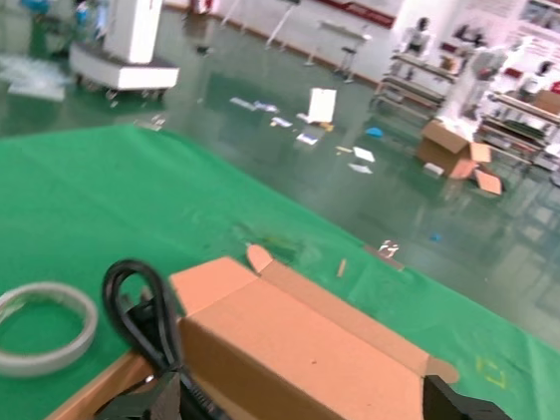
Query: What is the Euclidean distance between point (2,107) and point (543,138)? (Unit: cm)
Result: It comes to 656.2 cm.
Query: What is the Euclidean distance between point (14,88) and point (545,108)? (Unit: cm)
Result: It comes to 664.0 cm.
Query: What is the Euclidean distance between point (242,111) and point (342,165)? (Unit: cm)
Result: It comes to 111.0 cm.
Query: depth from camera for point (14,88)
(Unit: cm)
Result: Maybe 242.1 cm.
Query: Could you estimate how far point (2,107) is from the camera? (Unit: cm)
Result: 219.4 cm from the camera.
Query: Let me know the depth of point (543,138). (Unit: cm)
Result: The camera is 578.1 cm from point (543,138).
